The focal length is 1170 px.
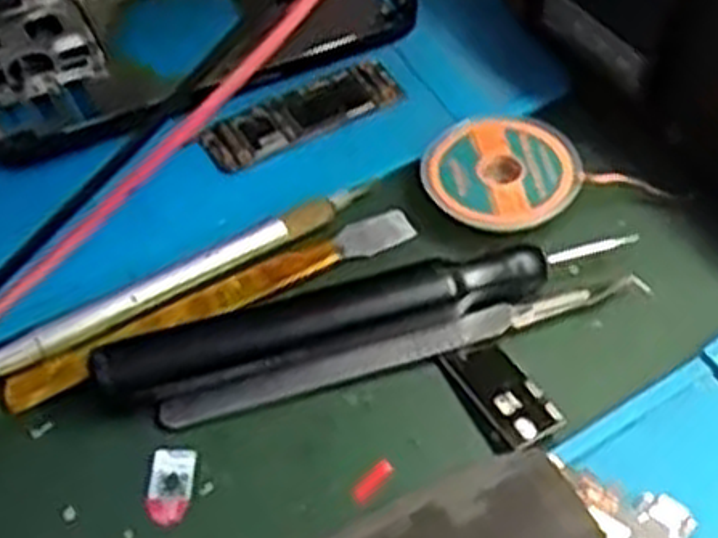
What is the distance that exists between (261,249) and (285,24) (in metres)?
0.080

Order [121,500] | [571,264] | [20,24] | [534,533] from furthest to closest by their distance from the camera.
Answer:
[20,24] → [571,264] → [121,500] → [534,533]

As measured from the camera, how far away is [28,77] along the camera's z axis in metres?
0.366

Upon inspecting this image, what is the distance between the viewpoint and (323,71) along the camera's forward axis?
14.55 inches

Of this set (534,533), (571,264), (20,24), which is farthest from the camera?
(20,24)

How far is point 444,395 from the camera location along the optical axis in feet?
1.008

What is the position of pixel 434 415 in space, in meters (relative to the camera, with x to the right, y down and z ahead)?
(0.020, 0.038, 0.305)

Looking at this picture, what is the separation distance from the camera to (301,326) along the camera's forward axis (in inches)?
12.26

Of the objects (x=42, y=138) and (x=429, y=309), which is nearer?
(x=429, y=309)

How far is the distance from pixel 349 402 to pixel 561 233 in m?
0.078

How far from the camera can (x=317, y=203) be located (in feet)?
1.113

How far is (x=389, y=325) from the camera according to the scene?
314mm

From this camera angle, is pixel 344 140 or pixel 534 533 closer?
pixel 534 533

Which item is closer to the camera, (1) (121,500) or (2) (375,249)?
(1) (121,500)

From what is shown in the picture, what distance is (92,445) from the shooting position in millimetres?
301

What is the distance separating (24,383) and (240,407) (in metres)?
0.057

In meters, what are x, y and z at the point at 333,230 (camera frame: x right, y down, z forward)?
(-0.007, -0.011, 0.340)

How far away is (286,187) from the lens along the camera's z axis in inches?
13.63

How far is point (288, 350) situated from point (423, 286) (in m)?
0.040

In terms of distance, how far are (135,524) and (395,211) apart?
0.118 meters

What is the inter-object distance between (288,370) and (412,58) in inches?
4.73

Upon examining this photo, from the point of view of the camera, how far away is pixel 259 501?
29.1 cm

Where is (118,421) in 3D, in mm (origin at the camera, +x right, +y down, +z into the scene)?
(-62, 39, 305)
